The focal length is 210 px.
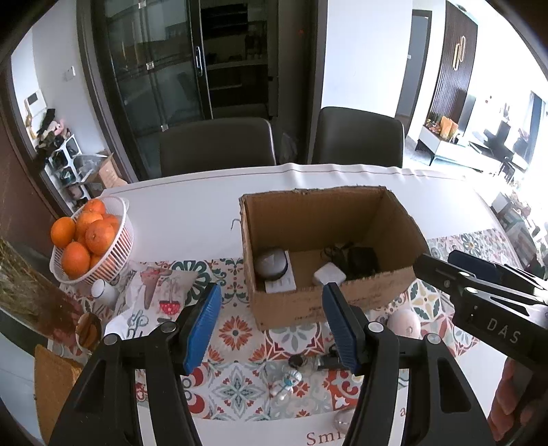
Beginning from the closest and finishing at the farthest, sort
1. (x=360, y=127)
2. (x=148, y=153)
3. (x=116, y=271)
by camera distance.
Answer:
(x=116, y=271) < (x=360, y=127) < (x=148, y=153)

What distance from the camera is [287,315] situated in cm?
25.0

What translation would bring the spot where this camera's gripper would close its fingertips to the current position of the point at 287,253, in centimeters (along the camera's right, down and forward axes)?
(2.7, -0.1, 22.9)

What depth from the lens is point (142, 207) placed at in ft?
1.623

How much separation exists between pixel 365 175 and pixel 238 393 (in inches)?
24.02

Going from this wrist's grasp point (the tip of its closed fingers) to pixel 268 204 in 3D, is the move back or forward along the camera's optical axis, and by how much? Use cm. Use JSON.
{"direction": "forward", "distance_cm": 16.5}

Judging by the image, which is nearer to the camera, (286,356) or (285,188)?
(286,356)

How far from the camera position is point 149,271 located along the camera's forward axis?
328 mm

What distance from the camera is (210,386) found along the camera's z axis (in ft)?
0.830

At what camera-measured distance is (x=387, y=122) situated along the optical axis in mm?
656

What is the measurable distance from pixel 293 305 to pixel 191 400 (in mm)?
235

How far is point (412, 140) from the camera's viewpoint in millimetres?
2265

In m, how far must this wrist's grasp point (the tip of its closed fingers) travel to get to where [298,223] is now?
0.213

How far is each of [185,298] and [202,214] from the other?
0.693 ft

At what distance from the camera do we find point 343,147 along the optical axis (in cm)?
71.7

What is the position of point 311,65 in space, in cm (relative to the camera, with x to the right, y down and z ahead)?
(25.0, -104.1, 98.4)

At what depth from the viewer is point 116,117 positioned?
1073mm

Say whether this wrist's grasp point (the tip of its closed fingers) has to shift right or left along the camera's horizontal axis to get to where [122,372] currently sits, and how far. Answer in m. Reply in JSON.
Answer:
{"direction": "left", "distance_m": 0.054}

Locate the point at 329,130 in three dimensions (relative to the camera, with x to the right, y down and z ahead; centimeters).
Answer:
(21.2, -37.8, 68.8)

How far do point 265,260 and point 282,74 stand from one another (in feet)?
4.644

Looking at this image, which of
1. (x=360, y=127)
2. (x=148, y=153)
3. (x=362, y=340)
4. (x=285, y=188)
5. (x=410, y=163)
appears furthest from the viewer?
(x=410, y=163)

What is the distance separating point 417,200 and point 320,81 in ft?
3.251

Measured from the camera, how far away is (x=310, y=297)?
0.684 feet

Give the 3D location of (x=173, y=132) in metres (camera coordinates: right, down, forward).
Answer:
(-0.308, -0.315, 0.554)

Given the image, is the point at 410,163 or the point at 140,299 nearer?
the point at 140,299

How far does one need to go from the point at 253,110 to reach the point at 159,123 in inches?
68.77
